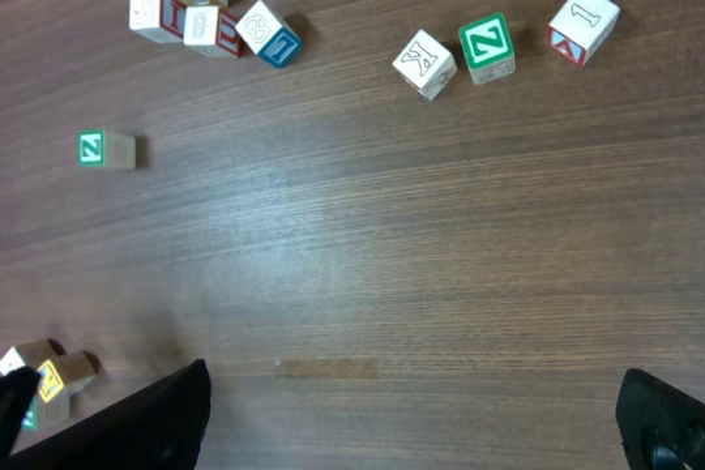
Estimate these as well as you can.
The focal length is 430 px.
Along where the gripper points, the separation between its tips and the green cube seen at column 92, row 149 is 27.7 cm.
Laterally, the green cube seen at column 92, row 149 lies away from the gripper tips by 27.3 cm to the left.
